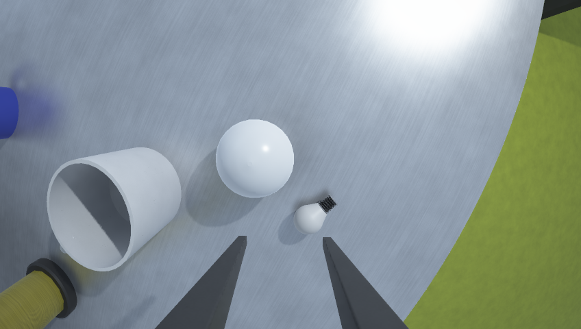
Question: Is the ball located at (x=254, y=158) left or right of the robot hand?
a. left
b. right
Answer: a

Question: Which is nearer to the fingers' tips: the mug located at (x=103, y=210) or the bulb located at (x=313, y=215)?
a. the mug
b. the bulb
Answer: b

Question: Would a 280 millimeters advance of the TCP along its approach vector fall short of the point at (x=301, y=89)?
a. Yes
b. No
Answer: b

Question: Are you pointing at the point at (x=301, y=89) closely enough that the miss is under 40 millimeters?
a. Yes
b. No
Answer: b

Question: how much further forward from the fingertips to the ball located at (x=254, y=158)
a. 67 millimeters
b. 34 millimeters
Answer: a

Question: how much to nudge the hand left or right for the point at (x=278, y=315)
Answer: Left: 9 millimeters

